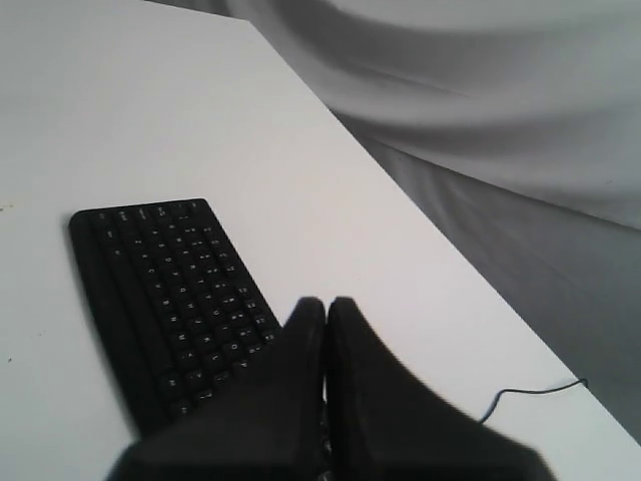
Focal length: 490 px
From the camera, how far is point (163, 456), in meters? 0.052 meters
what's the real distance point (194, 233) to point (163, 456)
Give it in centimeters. 47.4 centimeters
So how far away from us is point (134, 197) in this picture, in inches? 21.6 inches
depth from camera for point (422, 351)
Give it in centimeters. 55.0 centimeters
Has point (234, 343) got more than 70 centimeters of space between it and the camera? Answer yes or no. no
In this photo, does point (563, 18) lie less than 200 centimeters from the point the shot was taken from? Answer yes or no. yes
